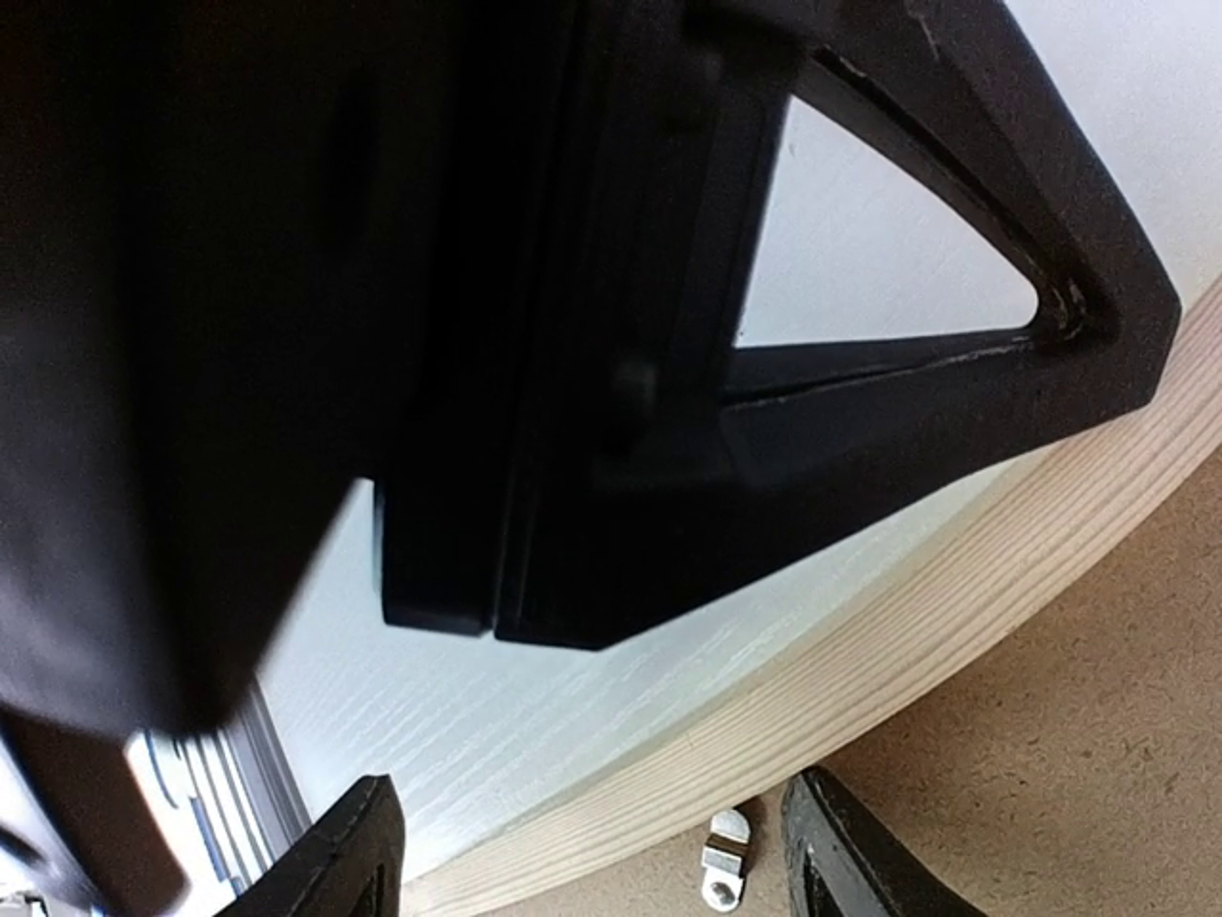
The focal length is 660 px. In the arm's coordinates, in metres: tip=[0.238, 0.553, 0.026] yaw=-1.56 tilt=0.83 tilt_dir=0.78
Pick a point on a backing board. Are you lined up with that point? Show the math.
Backing board: at (1089, 767)
Going straight down, the gripper lands at: (691, 740)
Offset right in the image ≈ 0.073 m
Offset up in the image ≈ 0.002 m
Image right, in the arm's axes = (cos(yaw), sin(yaw)) = (cos(-1.56), sin(-1.56)) = (0.011, -1.000)
Image up, in the arm's axes = (-sin(yaw), cos(yaw)) = (1.000, 0.011)
Move = offset right * image right + offset up * image up = 0.073 * (0.011, -1.000) + 0.002 * (1.000, 0.011) = (0.003, -0.073) m
New position = tip + move = (0.238, 0.553) + (0.003, -0.073) = (0.241, 0.480) m
Distance to move = sqrt(0.003^2 + (-0.073)^2) = 0.073 m
Lined up (within 0.02 m)? 0.073 >= 0.02, so no
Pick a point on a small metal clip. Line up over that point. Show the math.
Small metal clip: at (724, 866)
Going straight down, the gripper lands at: (691, 740)
Offset right in the image ≈ 0.009 m
Offset up in the image ≈ -0.025 m
Image right, in the arm's axes = (cos(yaw), sin(yaw)) = (cos(-1.56), sin(-1.56)) = (0.011, -1.000)
Image up, in the arm's axes = (-sin(yaw), cos(yaw)) = (1.000, 0.011)
Move = offset right * image right + offset up * image up = 0.009 * (0.011, -1.000) + (-0.025) * (1.000, 0.011) = (-0.025, -0.009) m
New position = tip + move = (0.238, 0.553) + (-0.025, -0.009) = (0.213, 0.544) m
Distance to move = sqrt((-0.025)^2 + (-0.009)^2) = 0.027 m
Lined up before moving (within 0.02 m)? 0.027 >= 0.02, so no
